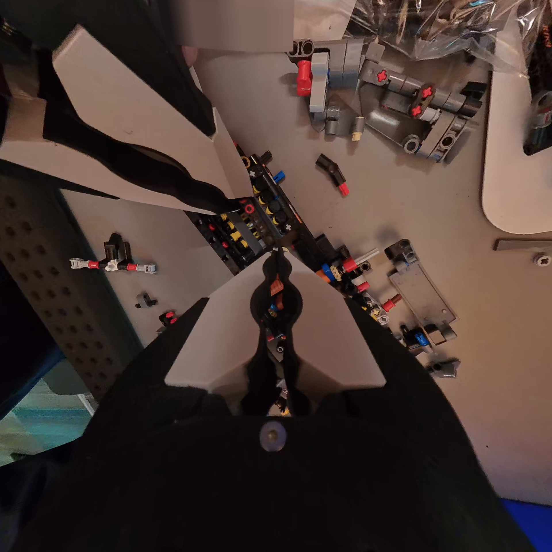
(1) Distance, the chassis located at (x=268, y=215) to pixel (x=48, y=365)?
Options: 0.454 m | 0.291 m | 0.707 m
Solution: 0.454 m
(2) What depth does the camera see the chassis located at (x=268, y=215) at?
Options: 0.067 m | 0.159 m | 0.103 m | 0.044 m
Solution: 0.159 m
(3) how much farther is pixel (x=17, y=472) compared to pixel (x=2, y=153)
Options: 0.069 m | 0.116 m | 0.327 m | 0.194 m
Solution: 0.194 m
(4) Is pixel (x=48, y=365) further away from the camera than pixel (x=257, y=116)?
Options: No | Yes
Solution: Yes
